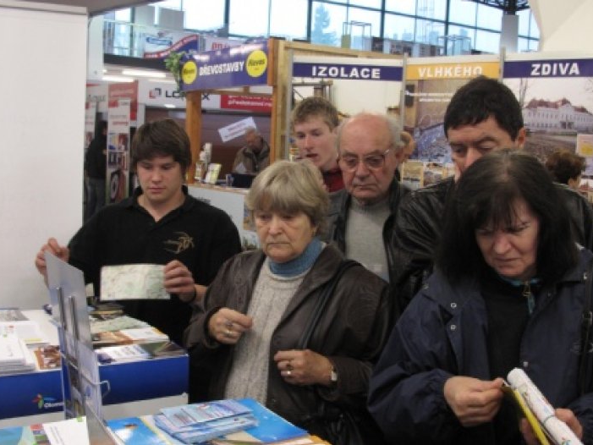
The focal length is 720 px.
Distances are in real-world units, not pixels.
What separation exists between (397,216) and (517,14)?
91.2ft

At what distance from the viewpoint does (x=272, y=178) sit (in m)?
1.96

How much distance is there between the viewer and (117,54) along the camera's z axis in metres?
16.0

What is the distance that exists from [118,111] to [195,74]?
357cm

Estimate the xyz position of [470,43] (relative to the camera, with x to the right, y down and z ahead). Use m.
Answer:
(6.40, -6.57, 26.56)

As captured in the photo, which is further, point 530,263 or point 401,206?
point 401,206

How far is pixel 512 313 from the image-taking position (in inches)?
60.8

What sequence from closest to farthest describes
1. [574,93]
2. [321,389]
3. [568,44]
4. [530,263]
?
[530,263]
[321,389]
[574,93]
[568,44]

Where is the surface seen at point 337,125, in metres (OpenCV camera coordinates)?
(0.20, -0.48, 3.58)

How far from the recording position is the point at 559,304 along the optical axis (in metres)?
1.49

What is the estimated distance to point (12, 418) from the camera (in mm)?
1676

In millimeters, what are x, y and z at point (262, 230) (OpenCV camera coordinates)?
(-92, 22, 1951)

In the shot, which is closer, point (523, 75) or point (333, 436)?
point (333, 436)

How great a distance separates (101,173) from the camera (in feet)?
36.0

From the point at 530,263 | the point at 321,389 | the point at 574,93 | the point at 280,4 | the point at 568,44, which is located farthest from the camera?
the point at 280,4

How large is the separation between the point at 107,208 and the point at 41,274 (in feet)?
1.53

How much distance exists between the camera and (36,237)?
10.2 ft

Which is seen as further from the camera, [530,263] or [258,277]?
[258,277]

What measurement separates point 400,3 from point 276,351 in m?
24.5

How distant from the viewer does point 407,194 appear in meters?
2.31

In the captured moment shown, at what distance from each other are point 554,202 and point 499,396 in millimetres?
414

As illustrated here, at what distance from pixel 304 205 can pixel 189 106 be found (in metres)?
6.30

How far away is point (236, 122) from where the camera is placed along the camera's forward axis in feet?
38.1
